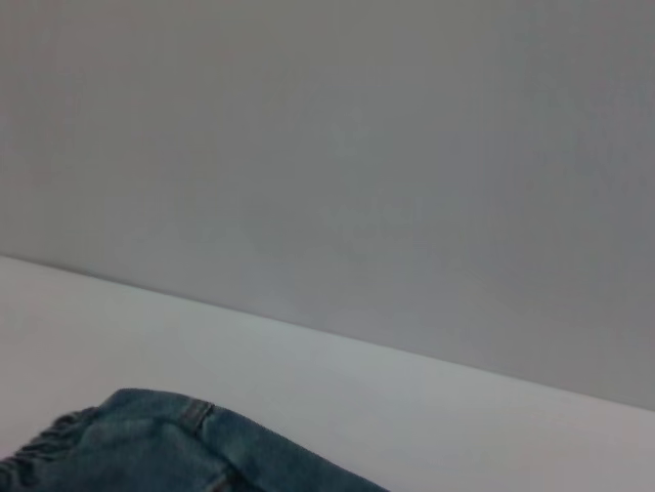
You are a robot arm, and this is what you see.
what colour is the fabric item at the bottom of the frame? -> It's a dark blue, like denim.
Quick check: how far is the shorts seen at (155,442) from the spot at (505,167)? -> roughly 24 cm
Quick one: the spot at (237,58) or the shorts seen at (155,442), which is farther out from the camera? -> the spot at (237,58)
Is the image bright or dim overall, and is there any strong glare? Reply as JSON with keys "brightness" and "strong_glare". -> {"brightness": "dim", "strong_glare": false}
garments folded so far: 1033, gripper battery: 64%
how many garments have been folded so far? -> 1033 garments have been folded so far.
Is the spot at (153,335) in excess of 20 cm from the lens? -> yes
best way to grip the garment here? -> Pinch a raised fold, lift slowly.
